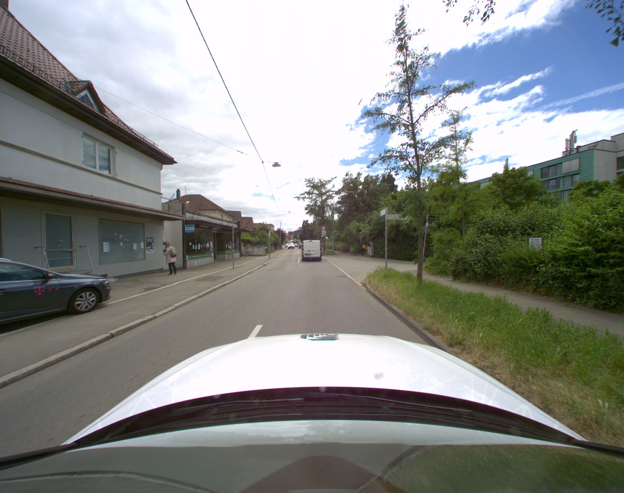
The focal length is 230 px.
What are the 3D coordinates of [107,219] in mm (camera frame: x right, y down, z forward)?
(-8879, -1079, 9930)

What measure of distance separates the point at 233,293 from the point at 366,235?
2149 centimetres

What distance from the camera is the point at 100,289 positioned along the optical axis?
598 cm

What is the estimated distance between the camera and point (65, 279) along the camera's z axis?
5339mm

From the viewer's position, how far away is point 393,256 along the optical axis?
24.7 meters

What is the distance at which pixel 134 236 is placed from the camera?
11569 mm

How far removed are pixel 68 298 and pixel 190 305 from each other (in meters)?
2.58

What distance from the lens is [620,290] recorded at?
462 cm

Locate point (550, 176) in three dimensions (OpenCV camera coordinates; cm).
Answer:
(4841, -1395, 4821)

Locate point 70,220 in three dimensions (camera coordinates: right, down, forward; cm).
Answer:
(-894, -89, 850)

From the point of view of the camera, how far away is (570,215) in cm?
574

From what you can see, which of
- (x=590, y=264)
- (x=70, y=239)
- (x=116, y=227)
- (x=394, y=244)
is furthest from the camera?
(x=394, y=244)

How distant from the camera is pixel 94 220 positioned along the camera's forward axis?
940 centimetres

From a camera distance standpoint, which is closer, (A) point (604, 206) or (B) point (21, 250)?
(A) point (604, 206)

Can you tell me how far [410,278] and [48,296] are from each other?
9.43 meters

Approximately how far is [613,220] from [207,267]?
19238mm

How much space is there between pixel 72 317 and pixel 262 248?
27065 millimetres

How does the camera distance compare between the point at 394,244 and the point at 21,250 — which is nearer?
the point at 21,250

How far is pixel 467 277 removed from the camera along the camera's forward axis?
9.52 m

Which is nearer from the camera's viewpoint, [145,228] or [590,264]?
[590,264]

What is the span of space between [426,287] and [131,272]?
42.2 feet

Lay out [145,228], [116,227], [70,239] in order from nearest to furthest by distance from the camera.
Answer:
[70,239], [116,227], [145,228]

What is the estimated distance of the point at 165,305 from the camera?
652cm
